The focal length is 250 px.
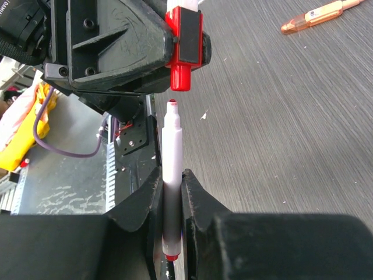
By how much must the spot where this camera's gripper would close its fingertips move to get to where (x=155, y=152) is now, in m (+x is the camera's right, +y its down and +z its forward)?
(-0.049, 0.003, 0.317)

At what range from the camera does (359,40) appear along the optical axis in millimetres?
349

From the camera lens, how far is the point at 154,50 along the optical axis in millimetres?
106

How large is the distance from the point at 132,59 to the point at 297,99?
11.89 inches

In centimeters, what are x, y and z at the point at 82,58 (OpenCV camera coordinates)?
(-6.2, -4.9, 14.9)

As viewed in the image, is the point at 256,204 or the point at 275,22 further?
the point at 275,22

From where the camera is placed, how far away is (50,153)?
0.69 meters

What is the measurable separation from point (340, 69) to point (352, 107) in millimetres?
63

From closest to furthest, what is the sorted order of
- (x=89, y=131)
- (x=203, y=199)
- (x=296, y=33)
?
(x=203, y=199)
(x=296, y=33)
(x=89, y=131)

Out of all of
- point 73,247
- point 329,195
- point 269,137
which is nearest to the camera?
point 73,247

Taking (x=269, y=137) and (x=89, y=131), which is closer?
(x=269, y=137)

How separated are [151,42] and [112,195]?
41.9cm

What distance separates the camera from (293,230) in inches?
1.29

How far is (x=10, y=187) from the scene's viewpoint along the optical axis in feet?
2.38

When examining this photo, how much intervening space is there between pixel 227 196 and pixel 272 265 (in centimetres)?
33.4

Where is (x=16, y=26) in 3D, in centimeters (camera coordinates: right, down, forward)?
(-14.0, -9.3, 20.0)

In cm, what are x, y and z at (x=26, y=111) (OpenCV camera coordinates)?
(-49.8, -8.8, 75.7)

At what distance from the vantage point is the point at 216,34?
0.52 meters

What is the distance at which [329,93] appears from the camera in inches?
13.38

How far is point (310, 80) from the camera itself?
1.189ft

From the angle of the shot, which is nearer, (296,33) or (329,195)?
(329,195)

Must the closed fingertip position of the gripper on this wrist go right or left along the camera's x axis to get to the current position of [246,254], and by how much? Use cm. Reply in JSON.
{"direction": "right", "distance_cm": 1.6}

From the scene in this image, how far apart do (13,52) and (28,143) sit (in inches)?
23.50

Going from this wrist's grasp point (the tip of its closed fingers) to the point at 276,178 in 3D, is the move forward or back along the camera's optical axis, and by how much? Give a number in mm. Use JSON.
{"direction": "forward", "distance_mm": 180}

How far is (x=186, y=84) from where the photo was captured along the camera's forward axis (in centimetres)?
11.0

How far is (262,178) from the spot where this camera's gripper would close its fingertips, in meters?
0.22

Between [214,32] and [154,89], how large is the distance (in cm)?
42.4
